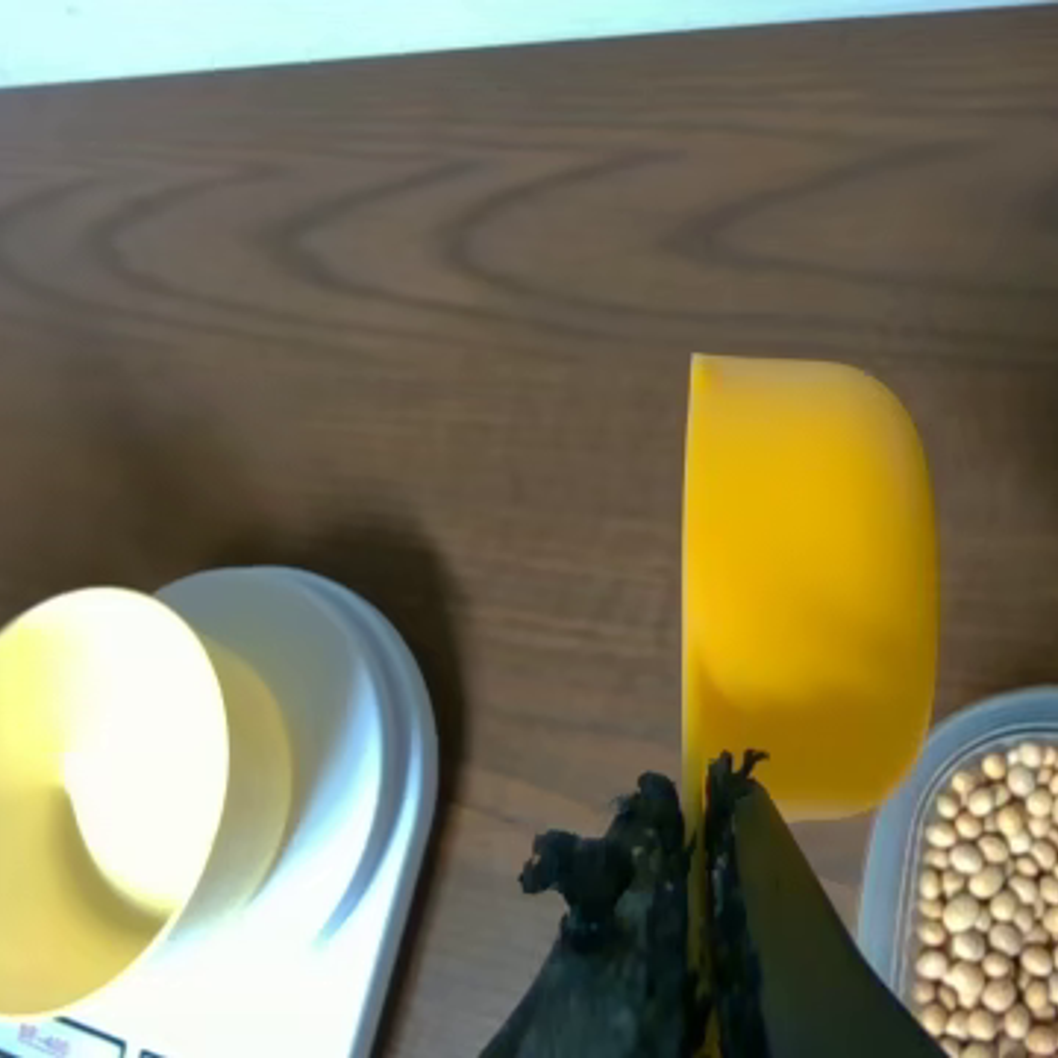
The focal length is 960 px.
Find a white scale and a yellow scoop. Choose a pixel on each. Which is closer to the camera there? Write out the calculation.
White scale: at (274, 988), depth ≈ 29.6 cm
Yellow scoop: at (809, 527), depth ≈ 11.1 cm
Comparison: 11.1 < 29.6
Closer to the camera: yellow scoop
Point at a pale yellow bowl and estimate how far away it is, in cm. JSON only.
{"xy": [98, 780], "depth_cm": 31.5}
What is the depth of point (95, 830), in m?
0.313
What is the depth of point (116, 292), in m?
0.455
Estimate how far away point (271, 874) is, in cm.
28.8
